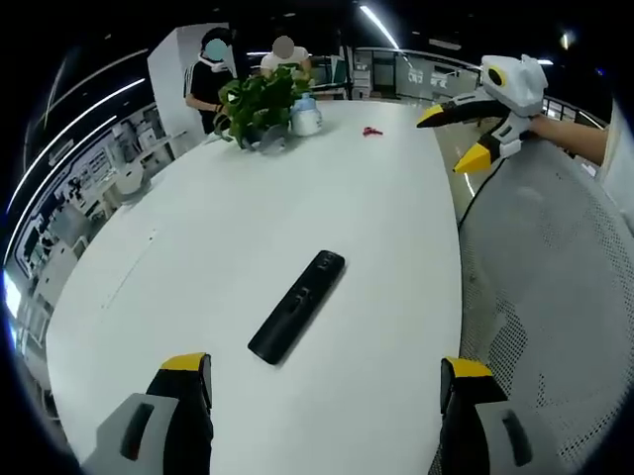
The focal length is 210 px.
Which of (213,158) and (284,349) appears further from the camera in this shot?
(213,158)

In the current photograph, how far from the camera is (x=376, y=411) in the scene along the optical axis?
15.0cm

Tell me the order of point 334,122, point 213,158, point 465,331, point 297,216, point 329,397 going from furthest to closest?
point 334,122, point 213,158, point 297,216, point 465,331, point 329,397

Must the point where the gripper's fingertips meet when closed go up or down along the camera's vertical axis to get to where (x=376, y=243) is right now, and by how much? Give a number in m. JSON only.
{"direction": "up", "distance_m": 0.067}

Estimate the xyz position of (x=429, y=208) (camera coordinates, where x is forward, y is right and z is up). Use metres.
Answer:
(0.327, 0.176, 0.083)

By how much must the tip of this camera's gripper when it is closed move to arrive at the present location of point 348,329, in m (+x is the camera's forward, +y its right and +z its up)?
(0.084, 0.024, -0.026)

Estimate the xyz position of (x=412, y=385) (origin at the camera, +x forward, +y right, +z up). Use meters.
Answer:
(0.161, 0.081, -0.125)

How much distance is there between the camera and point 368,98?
154.31 inches

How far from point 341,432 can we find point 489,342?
181mm

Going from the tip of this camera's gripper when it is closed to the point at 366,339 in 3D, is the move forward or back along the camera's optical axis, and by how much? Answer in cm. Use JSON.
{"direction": "forward", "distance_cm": 7.4}

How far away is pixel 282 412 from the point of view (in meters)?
0.154

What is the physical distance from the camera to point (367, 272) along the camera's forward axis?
25.3 centimetres

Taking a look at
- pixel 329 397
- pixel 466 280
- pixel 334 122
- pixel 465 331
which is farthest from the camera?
pixel 334 122

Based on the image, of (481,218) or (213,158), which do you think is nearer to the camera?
(481,218)

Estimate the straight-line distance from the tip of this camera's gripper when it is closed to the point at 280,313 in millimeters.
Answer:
98

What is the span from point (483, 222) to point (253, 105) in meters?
0.665

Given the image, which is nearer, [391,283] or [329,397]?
[329,397]

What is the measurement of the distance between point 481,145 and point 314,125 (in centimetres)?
57.5

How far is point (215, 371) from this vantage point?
180 millimetres

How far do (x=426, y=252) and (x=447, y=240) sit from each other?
0.047 m

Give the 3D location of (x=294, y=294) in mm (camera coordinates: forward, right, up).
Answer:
(224, -36, -42)

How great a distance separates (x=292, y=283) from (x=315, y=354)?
0.305ft

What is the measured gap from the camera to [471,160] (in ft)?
0.556

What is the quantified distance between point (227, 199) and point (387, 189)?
33.0cm

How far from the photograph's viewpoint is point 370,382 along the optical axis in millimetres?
169

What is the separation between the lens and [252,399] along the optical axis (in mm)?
162

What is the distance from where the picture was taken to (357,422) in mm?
145
